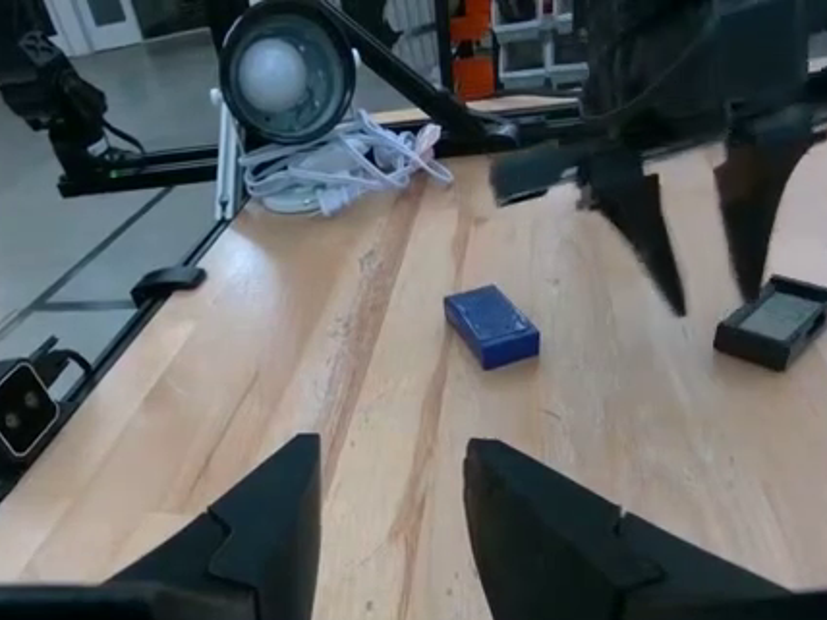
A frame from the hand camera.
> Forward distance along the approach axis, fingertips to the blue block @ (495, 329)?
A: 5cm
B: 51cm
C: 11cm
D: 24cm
D
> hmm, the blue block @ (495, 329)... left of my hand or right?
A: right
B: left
A
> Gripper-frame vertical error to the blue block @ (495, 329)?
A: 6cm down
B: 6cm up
A
